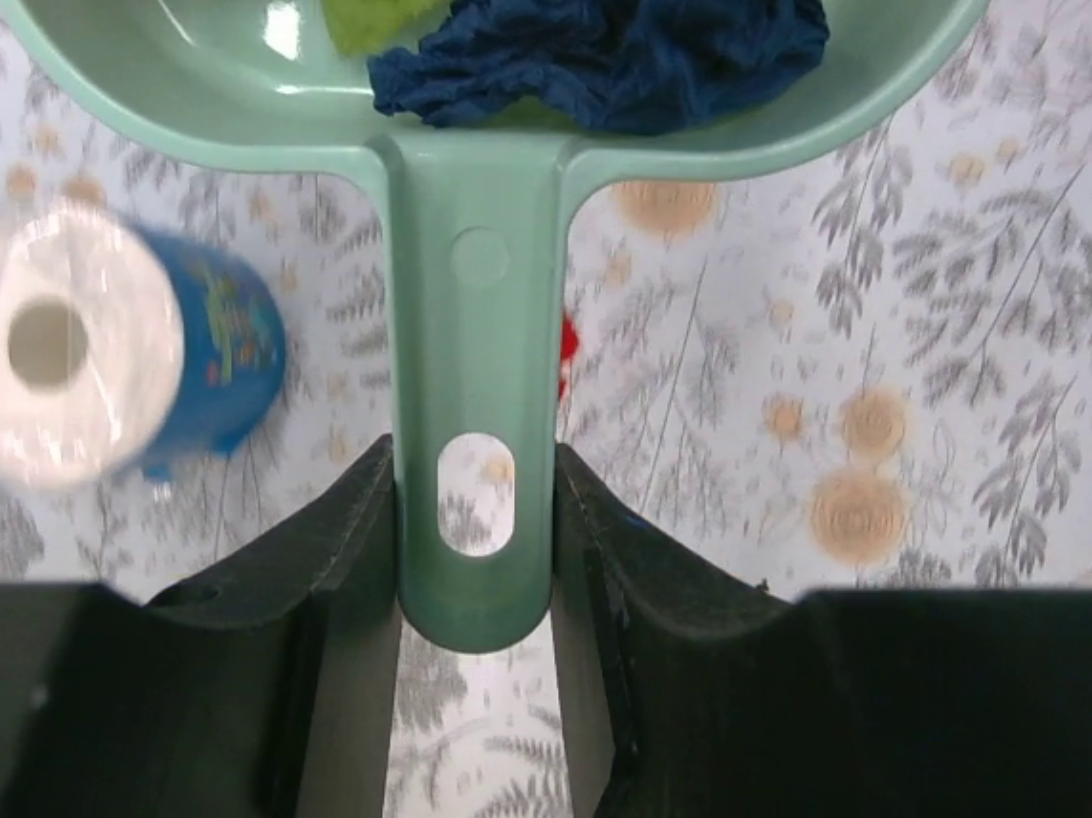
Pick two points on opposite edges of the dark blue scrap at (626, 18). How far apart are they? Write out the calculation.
Real size ≈ 5.6 cm
Opposite edges: (448, 18), (825, 18)
Apparent size = 825 - 448 = 377 px
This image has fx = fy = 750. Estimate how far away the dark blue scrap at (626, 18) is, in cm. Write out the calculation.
Distance from the camera = focal length · real size / apparent size = 750 · 5.6 / 377 = 11.1 cm
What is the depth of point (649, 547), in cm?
9.0
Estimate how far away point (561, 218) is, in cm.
10.7
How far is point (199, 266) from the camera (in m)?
0.31
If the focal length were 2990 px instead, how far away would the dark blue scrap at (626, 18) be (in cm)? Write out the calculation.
Distance from the camera = focal length · real size / apparent size = 2990 · 5.6 / 377 = 44.4 cm
